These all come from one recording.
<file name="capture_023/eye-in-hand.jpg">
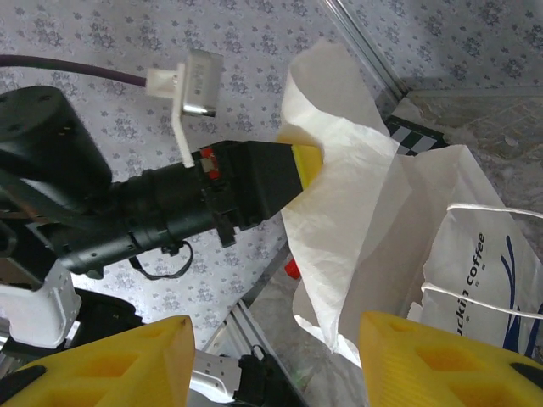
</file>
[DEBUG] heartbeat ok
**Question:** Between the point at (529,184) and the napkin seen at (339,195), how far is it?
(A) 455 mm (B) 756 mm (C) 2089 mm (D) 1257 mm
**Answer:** (A) 455 mm

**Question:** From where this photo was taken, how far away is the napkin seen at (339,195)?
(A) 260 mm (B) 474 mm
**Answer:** (A) 260 mm

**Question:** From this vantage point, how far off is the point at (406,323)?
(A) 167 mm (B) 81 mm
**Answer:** (B) 81 mm

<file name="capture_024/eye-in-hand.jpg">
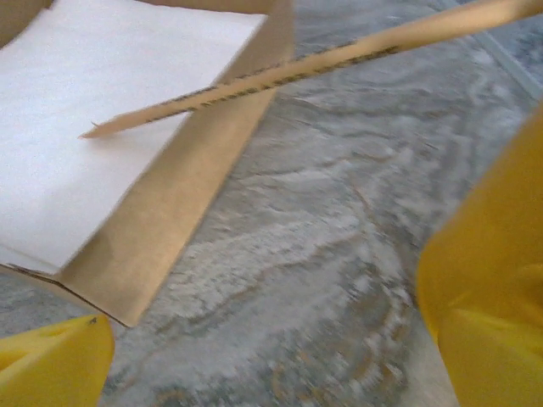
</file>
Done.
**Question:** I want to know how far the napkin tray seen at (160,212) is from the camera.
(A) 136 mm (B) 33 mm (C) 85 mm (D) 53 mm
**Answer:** (A) 136 mm

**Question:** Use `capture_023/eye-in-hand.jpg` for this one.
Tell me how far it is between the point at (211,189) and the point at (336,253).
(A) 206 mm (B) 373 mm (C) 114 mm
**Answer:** (C) 114 mm

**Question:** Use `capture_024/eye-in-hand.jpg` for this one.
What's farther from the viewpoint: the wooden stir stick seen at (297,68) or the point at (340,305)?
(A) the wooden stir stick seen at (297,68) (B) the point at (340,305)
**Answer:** (B) the point at (340,305)

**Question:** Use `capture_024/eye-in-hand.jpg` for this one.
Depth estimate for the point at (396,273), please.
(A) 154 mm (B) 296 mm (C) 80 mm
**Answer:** (A) 154 mm

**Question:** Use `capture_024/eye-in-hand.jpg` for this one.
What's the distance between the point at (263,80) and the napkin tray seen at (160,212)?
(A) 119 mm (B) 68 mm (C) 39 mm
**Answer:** (B) 68 mm

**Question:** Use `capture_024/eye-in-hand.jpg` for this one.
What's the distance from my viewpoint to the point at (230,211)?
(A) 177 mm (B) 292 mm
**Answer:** (A) 177 mm

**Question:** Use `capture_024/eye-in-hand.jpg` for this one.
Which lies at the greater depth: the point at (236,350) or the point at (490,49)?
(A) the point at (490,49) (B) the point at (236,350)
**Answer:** (A) the point at (490,49)

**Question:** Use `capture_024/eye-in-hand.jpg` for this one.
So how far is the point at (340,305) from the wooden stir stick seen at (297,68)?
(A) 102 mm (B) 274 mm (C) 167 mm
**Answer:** (A) 102 mm

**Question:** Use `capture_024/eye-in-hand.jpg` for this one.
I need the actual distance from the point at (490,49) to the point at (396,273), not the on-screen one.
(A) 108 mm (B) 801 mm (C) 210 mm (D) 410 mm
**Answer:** (C) 210 mm

